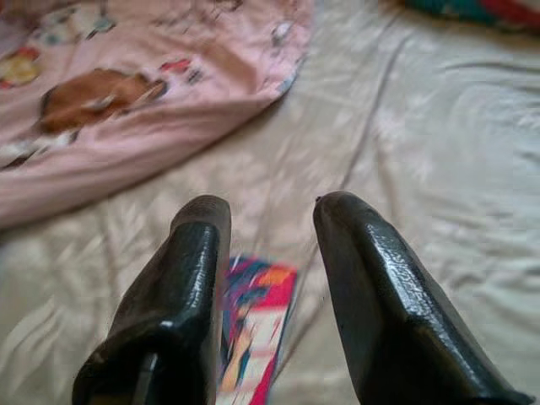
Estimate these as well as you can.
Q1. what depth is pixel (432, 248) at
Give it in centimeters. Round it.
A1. 43

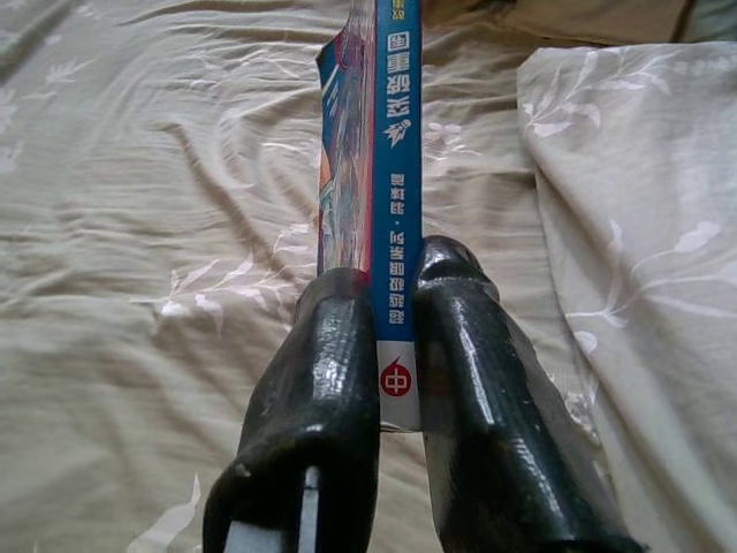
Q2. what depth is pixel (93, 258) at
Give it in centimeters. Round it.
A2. 43

